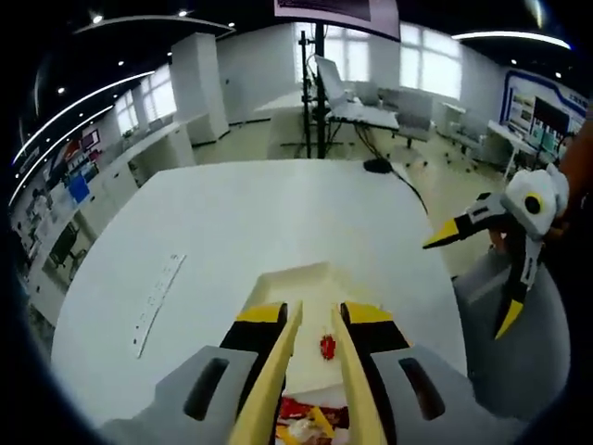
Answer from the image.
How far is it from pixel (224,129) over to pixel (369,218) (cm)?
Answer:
Estimated: 445.5 cm.
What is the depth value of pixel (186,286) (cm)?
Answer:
It's roughly 32.6 cm from the lens.
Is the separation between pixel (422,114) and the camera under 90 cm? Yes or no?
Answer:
No.
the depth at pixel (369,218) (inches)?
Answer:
The depth is 17.6 in.
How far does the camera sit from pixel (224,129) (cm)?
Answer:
Looks like 379.9 cm.
